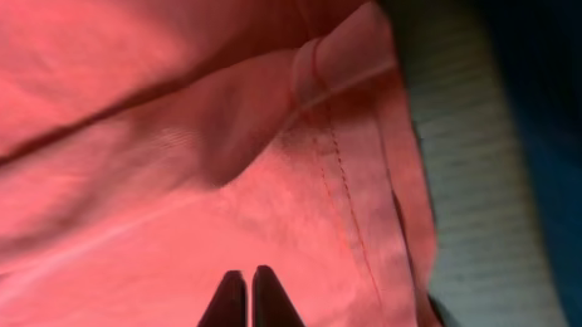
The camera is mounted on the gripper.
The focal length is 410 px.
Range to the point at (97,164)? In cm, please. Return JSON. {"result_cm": 13.3}
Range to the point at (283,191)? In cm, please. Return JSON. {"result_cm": 13.2}
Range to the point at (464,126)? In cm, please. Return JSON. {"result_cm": 11.8}
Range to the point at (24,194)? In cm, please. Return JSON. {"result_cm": 14.2}
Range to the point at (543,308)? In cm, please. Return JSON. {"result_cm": 14.4}
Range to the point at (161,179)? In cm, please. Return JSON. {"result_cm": 13.2}
